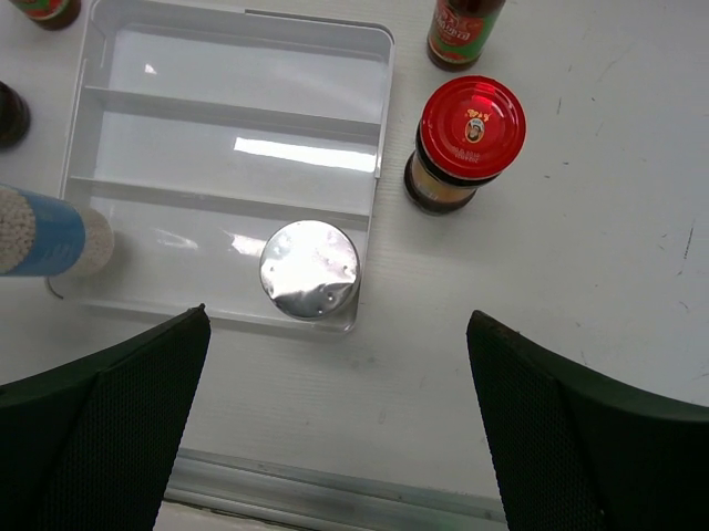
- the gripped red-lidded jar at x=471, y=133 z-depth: 27.0 cm
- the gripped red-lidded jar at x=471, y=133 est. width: 6.3 cm
